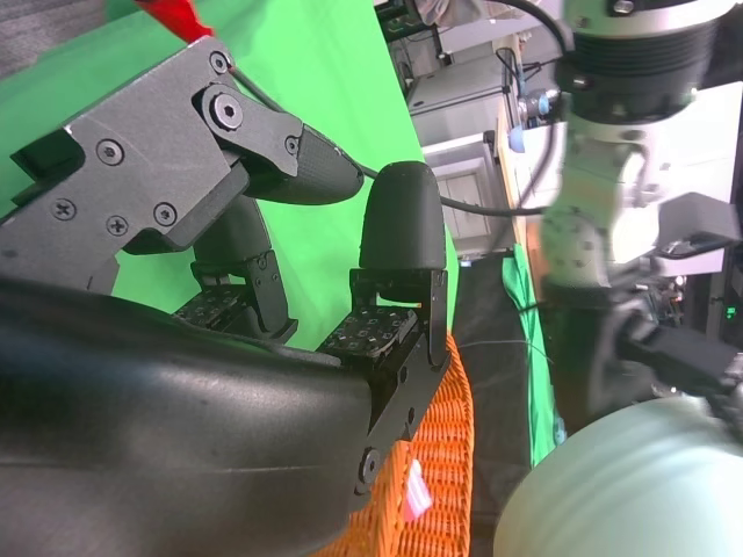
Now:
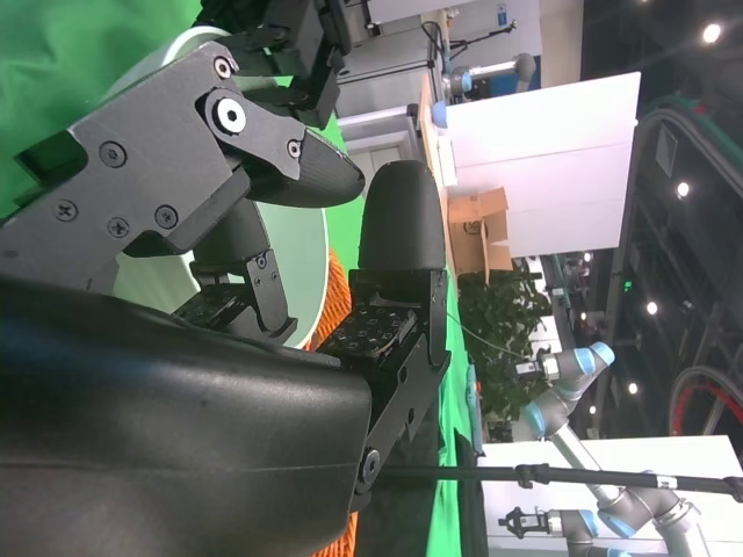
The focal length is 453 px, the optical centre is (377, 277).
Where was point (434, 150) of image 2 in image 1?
[512, 175]
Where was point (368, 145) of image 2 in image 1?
[444, 173]
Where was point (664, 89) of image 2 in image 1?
out of view
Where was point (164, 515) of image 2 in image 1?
on the gripper
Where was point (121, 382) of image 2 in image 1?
on the gripper
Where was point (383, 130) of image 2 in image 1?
[459, 158]
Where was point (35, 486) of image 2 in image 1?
on the gripper
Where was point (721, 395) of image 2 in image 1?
out of view
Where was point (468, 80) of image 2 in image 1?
[545, 103]
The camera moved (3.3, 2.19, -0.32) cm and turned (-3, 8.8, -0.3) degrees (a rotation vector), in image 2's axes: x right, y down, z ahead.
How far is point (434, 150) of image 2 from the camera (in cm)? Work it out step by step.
In image 1: (512, 175)
Lens distortion: small
Corrected for the turn = (512, 175) rotated by (3, -8.8, 0.3) degrees = (441, 154)
Shift in x = 441 - 434 = 7 px, too small to triangulate
Depth by eye ≈ 217.9 cm
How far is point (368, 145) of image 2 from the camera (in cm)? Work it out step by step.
In image 1: (444, 173)
Lens distortion: small
Corrected for the turn = (444, 173) rotated by (3, -8.8, 0.3) degrees = (375, 149)
Shift in x = 375 - 368 = 7 px, too small to triangulate
Depth by eye ≈ 229.1 cm
